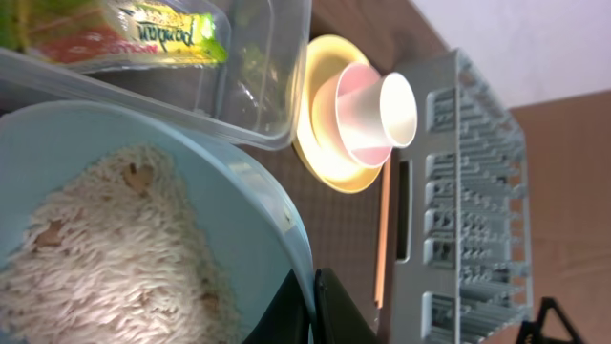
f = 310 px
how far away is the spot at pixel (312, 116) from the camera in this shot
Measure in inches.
13.5 in.
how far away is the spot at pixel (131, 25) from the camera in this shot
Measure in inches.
8.2 in.
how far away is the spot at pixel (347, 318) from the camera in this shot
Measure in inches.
2.5 in.
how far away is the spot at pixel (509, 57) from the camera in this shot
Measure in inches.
28.2 in.
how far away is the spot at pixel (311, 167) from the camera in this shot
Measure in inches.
13.0 in.
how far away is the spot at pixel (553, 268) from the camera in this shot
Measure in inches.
31.6 in.
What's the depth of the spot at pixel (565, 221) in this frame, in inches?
About 31.7 in from the camera.
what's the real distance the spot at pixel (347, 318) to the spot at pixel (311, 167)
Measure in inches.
They're about 10.6 in apart.
